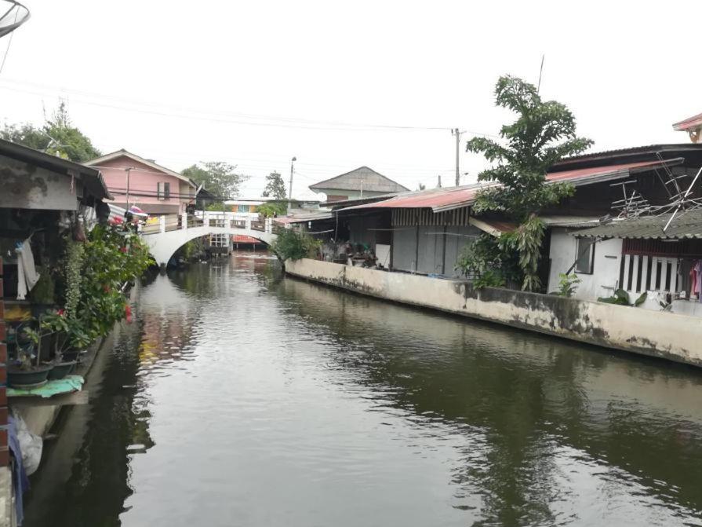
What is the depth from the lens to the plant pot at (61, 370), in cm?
725.8
